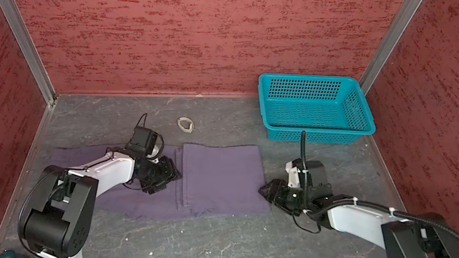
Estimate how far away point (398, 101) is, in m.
1.040
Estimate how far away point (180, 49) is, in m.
1.101
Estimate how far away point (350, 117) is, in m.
1.136
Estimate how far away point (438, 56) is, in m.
0.880
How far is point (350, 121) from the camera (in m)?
1.129
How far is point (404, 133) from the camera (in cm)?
101.5
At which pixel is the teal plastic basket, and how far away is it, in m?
(334, 110), 1.229 m
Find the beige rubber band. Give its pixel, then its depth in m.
(191, 129), 1.114 m
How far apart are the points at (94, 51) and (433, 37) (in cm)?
103.3
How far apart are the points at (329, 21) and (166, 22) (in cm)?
52.0
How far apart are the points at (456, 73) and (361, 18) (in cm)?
31.9
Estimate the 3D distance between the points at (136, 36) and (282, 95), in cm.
57.8
